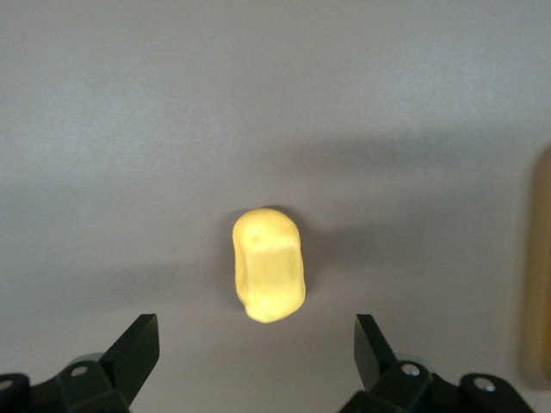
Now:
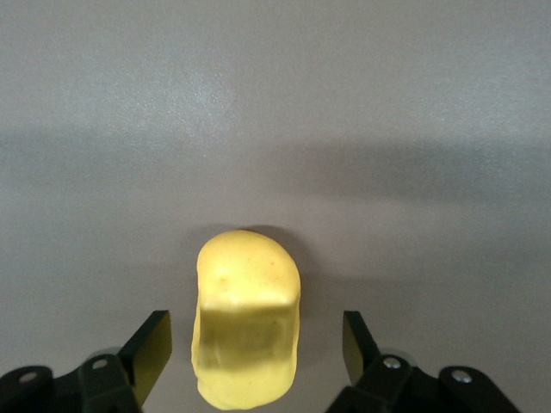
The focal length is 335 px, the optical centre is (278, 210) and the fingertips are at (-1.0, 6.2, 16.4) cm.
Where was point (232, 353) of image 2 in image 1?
[267, 283]
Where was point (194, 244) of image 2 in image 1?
[224, 226]
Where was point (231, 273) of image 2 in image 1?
[259, 235]
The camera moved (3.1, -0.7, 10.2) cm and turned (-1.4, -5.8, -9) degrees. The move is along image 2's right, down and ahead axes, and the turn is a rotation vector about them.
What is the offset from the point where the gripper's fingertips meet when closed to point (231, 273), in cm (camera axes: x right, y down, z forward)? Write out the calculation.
Match in image 1: (259, 235)
Lens distortion: small
With the camera's turn undone = (259, 235) rotated by (1.4, 5.8, 9) degrees = (290, 226)
Disparity in x = 290 - 231 = 59 px
Pixels from centre = 290 - 278 = 12 px
Depth = (focal length * move right - pixels from centre * move ahead) / disparity = (335 * 3.1 - 12 * 10.2) / 59 = (1038.5 - 122.4) / 59 = 916.1 / 59 = 15.5 cm
Right of the camera = (x - centre x) * depth / focal length = (231 - 278) * 15.5 / 335 = -2.2 cm
Down from the camera = (y - centre y) * depth / focal length = (273 - 210) * 15.5 / 335 = 2.9 cm
From the fingertips = (right, down, depth) - fingertips = (-2.2, 2.9, 15.5) - (-1.0, 6.2, 16.4) = (-1.2, -3.3, -0.9) cm
Between the fingers? no
